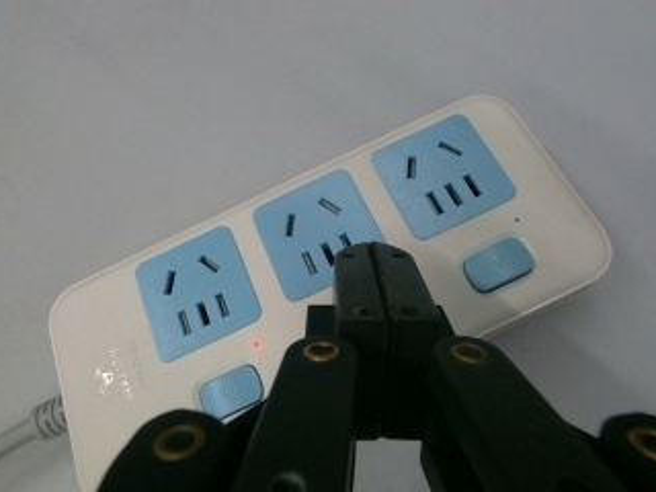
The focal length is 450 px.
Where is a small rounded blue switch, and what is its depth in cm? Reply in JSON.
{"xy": [501, 263], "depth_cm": 12.5}
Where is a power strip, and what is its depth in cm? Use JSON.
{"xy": [177, 326], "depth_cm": 13.4}
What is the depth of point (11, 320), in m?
0.178
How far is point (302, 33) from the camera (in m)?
0.202
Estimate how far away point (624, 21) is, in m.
0.176
